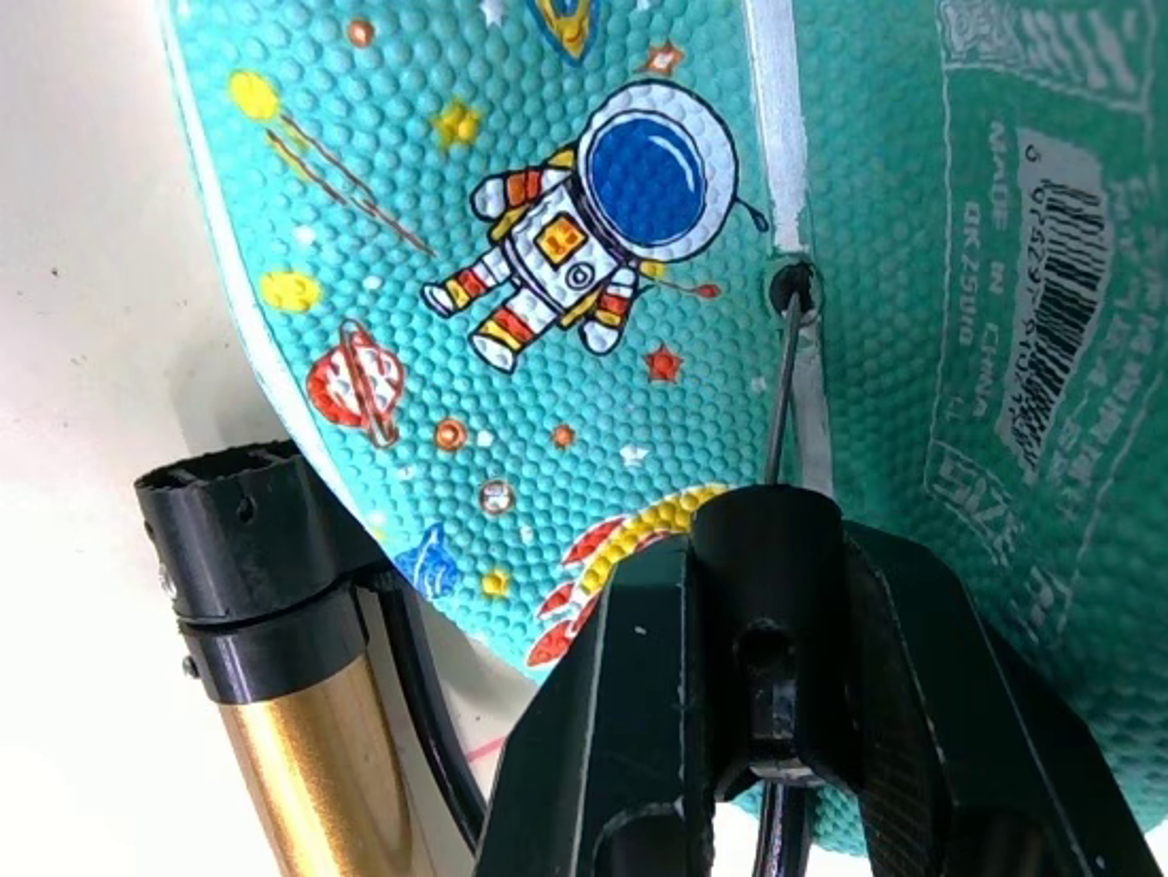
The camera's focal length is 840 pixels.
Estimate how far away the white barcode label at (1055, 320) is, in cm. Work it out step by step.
True span ≈ 2.5 cm
Edges: (1047, 433), (1068, 145)
Apparent span = √((1068 − 1047)² + (433 − 145)²) = 289 px
Distance = focal length × true span / apparent span = 840 × 2.5 / 289 = 7.3 cm
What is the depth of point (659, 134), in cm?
10.1
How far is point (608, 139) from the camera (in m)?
0.100
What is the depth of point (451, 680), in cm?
16.9
